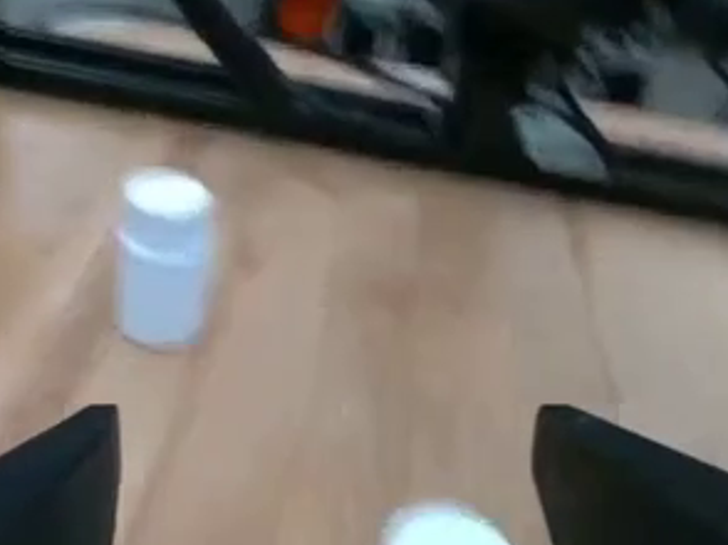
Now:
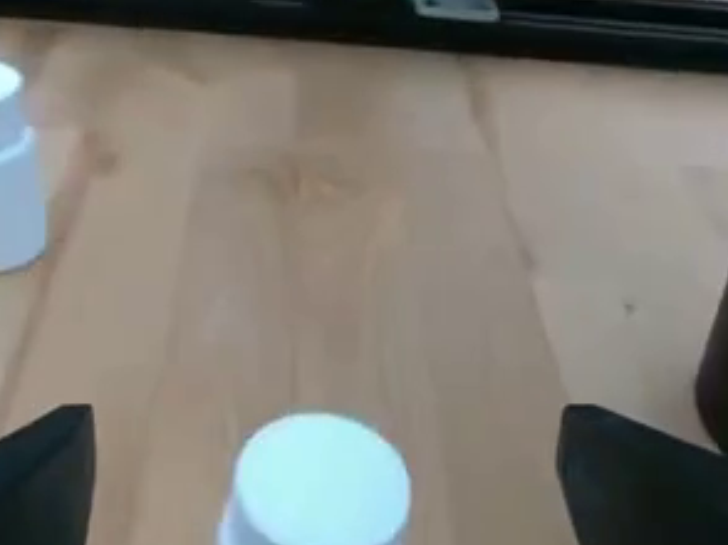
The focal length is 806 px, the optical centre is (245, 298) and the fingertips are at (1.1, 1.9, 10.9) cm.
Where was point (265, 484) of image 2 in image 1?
out of view
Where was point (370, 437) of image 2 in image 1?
[487, 529]
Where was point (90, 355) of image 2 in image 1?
[237, 429]
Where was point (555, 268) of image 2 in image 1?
[639, 403]
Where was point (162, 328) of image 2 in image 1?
[296, 414]
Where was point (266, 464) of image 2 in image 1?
[411, 540]
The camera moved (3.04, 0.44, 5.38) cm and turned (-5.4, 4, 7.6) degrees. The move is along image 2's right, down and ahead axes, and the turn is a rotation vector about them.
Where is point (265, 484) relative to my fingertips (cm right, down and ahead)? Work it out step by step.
Match in image 1: out of view, so can't triangulate
Depth ≈ 15.6 cm
Right of the camera = (x - centre x) * depth / focal length = (265 - 245) * 15.6 / 806 = 0.4 cm
Down from the camera = (y - centre y) * depth / focal length = (484 - 298) * 15.6 / 806 = 3.6 cm
From the fingertips = (right, down, depth) - fingertips = (0.4, 3.6, 15.6) - (1.1, 1.9, 10.9) = (-0.7, 1.7, 4.7) cm
Between the fingers? no
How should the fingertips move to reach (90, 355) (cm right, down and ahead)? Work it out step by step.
Match in image 1: (237, 429)
Lens distortion: small
Without the rotation = (237, 429) rotated by (5.4, -4, -7.6) degrees = (193, 356)
Shift in x = 193 - 90 = 103 px
Pixels from centre = 193 - 245 = -52 px
Depth = (focal length * move right - pixels from centre * move ahead) / shift = (806 * 3.04 - (-52) * 5.38) / 103 = (2450.24 - (-279.76)) / 103 = 2730 / 103 = 26.5 cm
Right of the camera = (x - centre x) * depth / focal length = (90 - 245) * 26.5 / 806 = -5.1 cm
Down from the camera = (y - centre y) * depth / focal length = (355 - 298) * 26.5 / 806 = 1.9 cm
From the fingertips = (right, down, depth) - fingertips = (-5.1, 1.9, 26.5) - (1.1, 1.9, 10.9) = (-6.2, 0.0, 15.6) cm
Between the fingers? no
